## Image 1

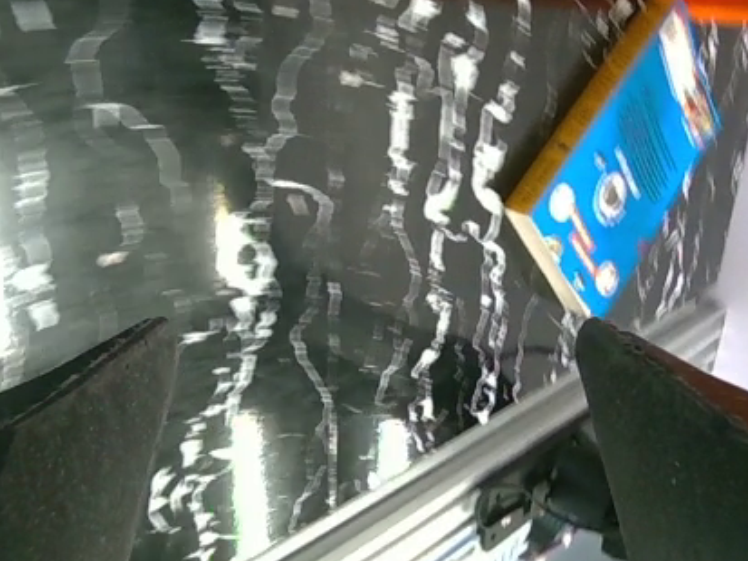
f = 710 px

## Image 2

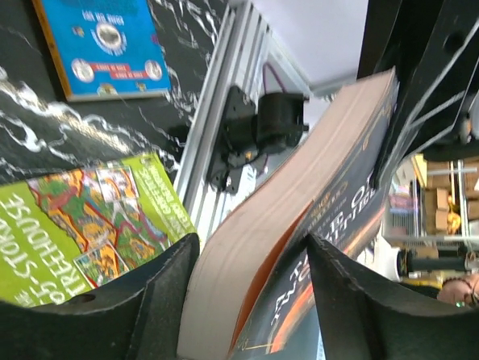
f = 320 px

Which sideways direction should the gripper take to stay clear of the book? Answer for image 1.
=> left
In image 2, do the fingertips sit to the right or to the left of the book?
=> right
